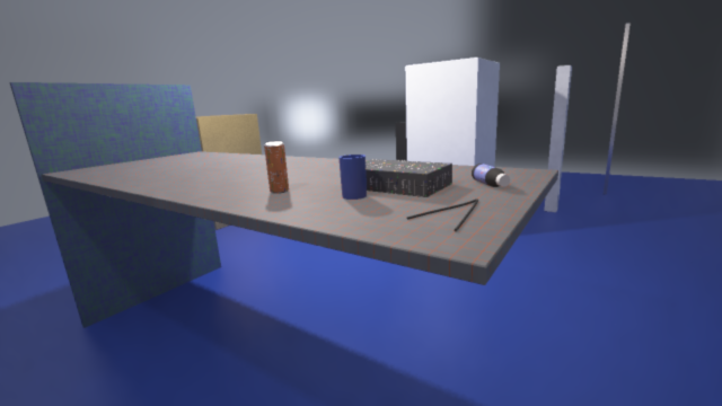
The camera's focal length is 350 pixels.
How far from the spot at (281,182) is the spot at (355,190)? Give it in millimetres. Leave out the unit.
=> 230
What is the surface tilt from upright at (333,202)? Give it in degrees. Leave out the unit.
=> 90
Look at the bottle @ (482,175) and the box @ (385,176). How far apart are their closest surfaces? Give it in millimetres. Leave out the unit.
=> 60
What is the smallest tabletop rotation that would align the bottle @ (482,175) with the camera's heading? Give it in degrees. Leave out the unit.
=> 9
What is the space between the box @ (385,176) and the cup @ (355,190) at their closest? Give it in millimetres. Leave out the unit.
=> 31
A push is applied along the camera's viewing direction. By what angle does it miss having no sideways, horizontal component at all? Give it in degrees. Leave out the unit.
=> 75
